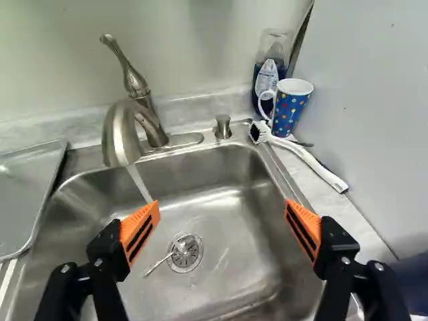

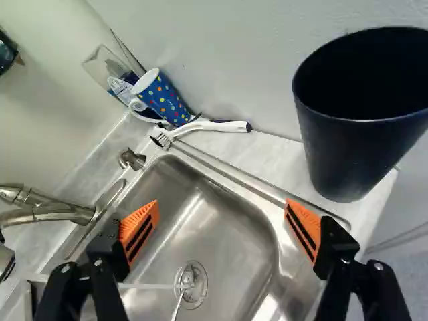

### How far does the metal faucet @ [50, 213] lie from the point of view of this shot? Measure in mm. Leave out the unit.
340

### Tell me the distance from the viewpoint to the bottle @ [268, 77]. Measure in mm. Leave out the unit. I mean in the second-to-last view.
431

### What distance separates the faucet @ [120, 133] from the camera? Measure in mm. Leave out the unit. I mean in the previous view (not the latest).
212

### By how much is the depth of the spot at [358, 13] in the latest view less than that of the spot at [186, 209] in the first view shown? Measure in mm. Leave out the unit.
452

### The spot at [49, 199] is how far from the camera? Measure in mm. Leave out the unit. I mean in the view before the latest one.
360

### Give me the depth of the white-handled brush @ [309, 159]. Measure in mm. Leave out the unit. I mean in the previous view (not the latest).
406

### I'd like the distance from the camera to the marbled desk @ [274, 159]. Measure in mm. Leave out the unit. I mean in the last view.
282

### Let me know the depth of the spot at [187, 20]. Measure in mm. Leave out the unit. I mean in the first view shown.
363

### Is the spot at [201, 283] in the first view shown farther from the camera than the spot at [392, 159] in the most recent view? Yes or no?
Yes

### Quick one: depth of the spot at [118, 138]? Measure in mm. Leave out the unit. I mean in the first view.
209

